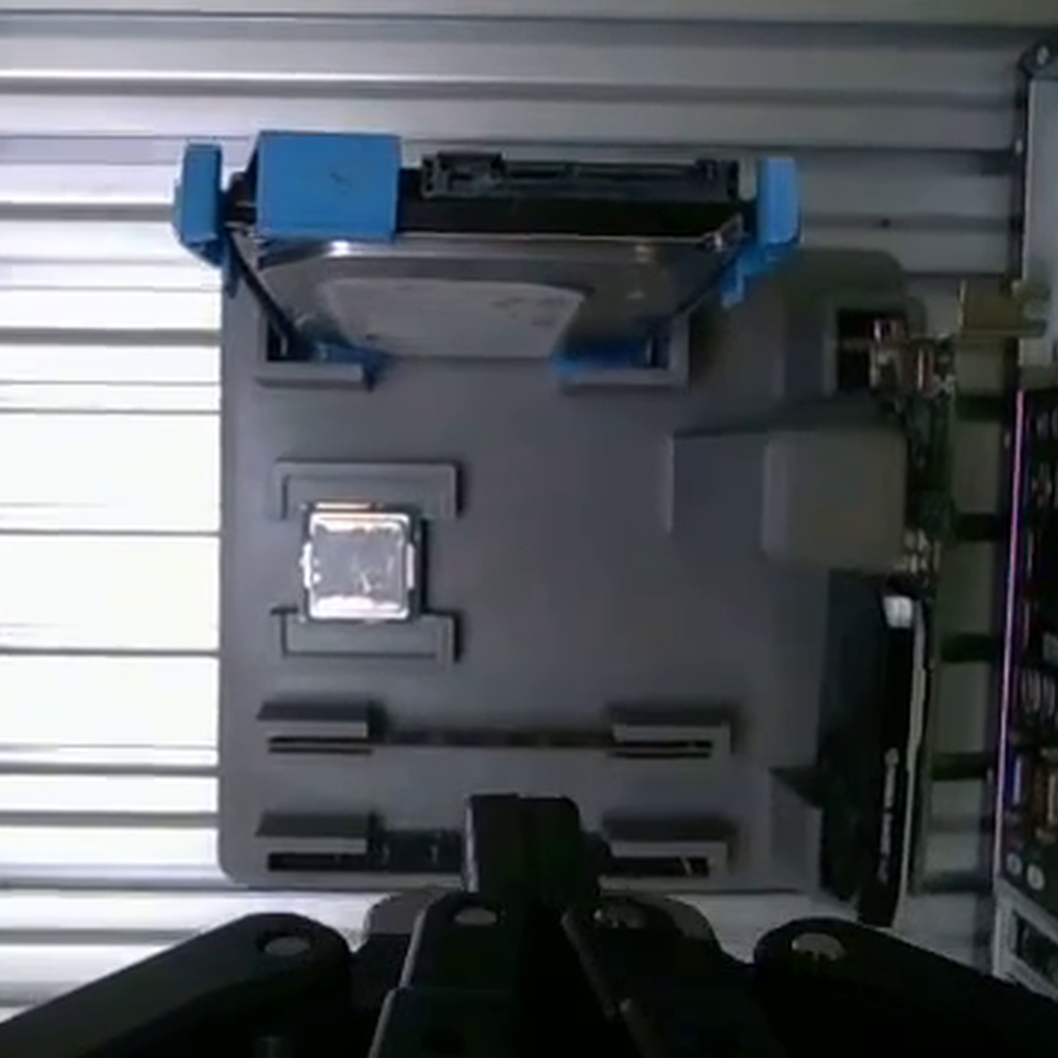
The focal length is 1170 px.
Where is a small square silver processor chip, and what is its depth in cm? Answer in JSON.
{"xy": [362, 554], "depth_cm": 35.9}
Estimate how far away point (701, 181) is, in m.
0.221
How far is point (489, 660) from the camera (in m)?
0.371
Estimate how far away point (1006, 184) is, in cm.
37.4
